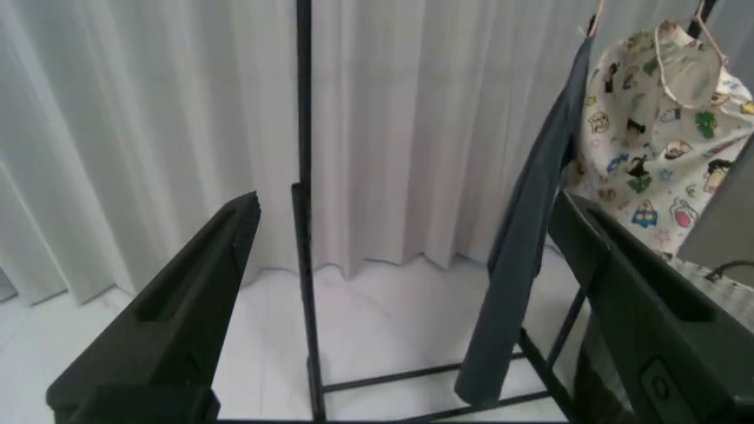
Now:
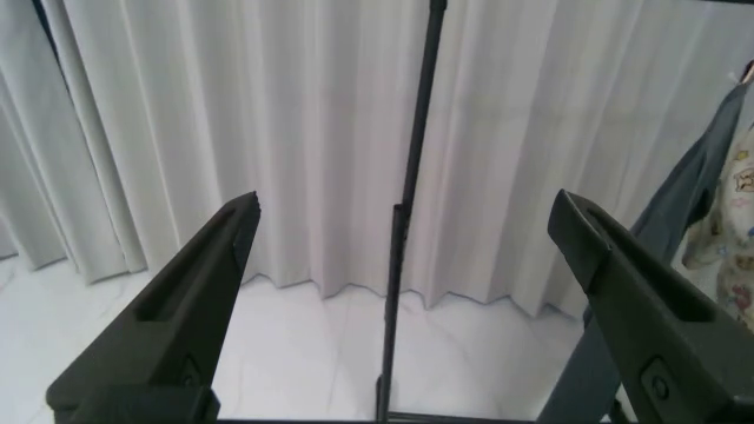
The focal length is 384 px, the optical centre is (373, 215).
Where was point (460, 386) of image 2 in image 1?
[387, 347]
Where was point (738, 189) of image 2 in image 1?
[593, 131]
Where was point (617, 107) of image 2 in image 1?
[495, 63]
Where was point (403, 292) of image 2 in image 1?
[321, 268]
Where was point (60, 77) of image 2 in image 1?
out of view
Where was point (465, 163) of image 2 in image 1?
[363, 130]
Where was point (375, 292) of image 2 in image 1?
[292, 272]
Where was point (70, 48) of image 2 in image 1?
out of view
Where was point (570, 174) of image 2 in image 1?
[462, 131]
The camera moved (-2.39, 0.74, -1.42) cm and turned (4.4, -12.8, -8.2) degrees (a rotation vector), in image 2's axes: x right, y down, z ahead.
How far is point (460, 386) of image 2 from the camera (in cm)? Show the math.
Same point in image 1: (387, 347)
Lens distortion: small
Without the rotation = (387, 347) rotated by (-4.4, 12.8, 8.2) degrees = (454, 392)
Parallax in x = 454 − 460 = -6 px, too small to triangulate
Depth by eye ≈ 120.0 cm
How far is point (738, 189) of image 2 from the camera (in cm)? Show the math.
Same point in image 1: (593, 131)
Lens distortion: small
Without the rotation = (593, 131) rotated by (-4.4, 12.8, 8.2) degrees = (732, 193)
Parallax in x = 732 − 738 = -6 px, too small to triangulate
Depth by eye ≈ 72.4 cm
